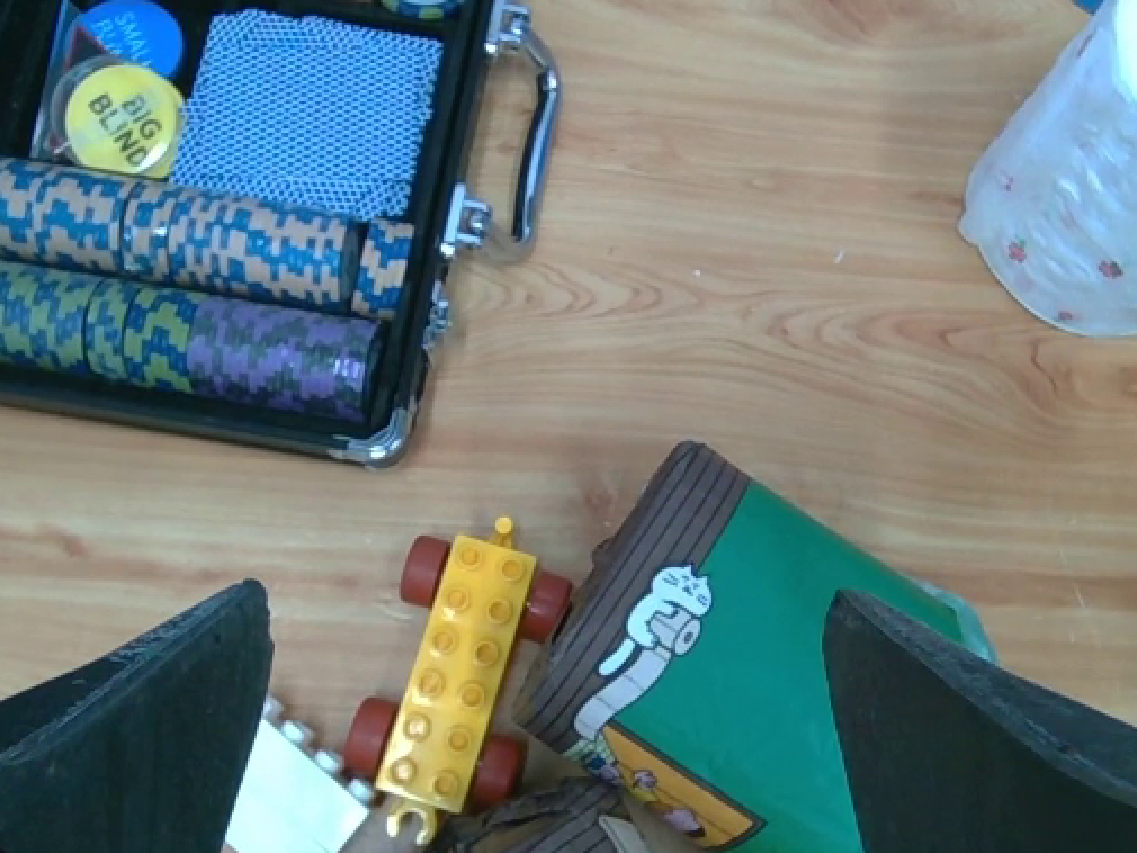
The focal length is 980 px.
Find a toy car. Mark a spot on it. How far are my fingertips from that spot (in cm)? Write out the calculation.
Where the fingertips would meet: at (546, 609), depth: about 14.9 cm
Toy car: at (428, 755), depth: about 34.3 cm
Ahead = object depth - fingertip depth = 34.3 - 14.9 = 19.4 cm
Right of the fingertips: about -4.3 cm
Down from the fingertips: about 7.4 cm
Distance = sqrt(ahead^2 + right^2 + down^2) = sqrt(19.4^2 + (-4.3)^2 + 7.4^2) = 21.2 cm
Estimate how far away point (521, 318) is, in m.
0.41
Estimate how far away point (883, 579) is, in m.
0.31
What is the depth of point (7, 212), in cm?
36.7
